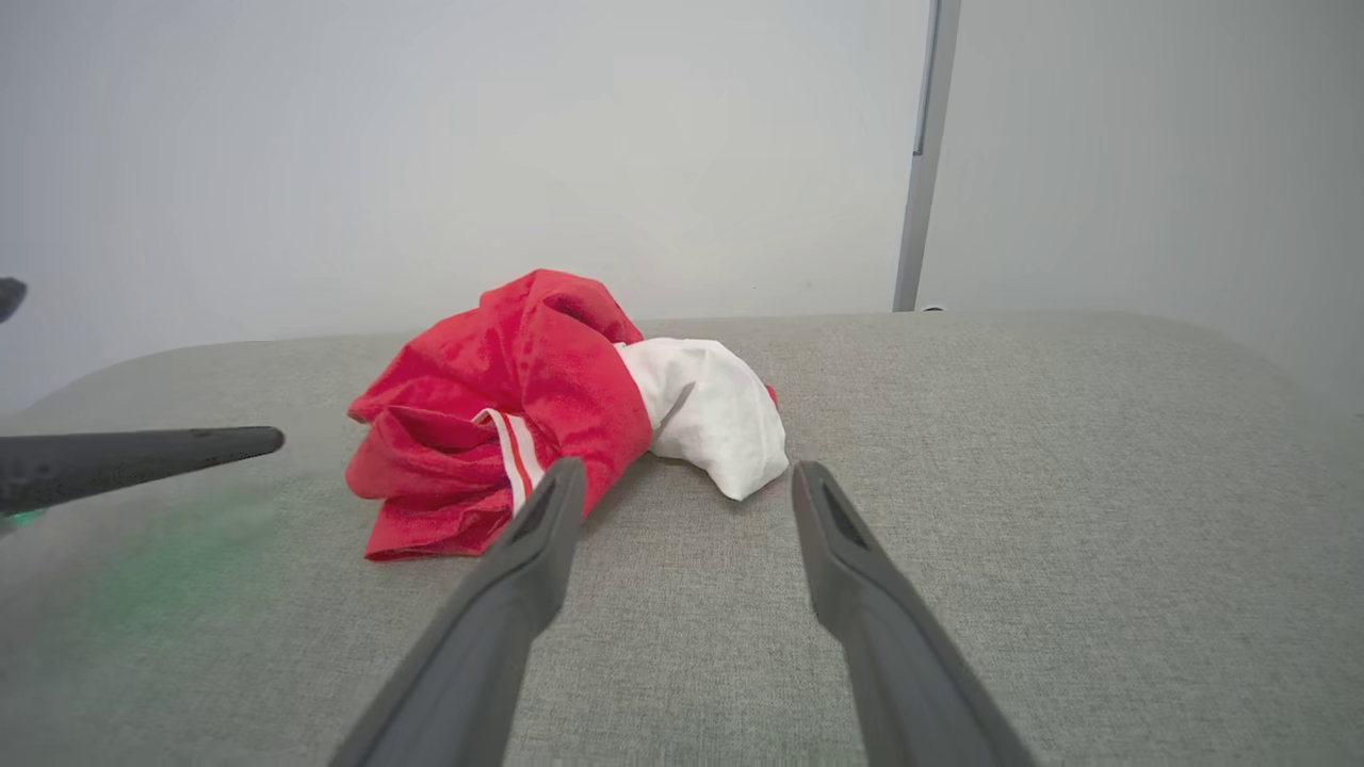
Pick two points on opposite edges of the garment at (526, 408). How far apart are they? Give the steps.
Actual size ≈ 17.4 cm
Endpoints: (363, 442), (744, 363)
Apparent size = √((744 - 363)² + (442 - 363)²) = 389 px
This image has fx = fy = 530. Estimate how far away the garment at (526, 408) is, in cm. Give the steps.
Depth = focal length · actual size / apparent size = 530 · 17.4 / 389 = 23.7 cm
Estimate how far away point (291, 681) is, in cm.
19.6
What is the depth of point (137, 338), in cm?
76.5
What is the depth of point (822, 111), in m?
0.551
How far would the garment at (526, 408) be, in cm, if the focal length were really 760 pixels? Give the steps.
Depth = focal length · actual size / apparent size = 760 · 17.4 / 389 = 34.0 cm
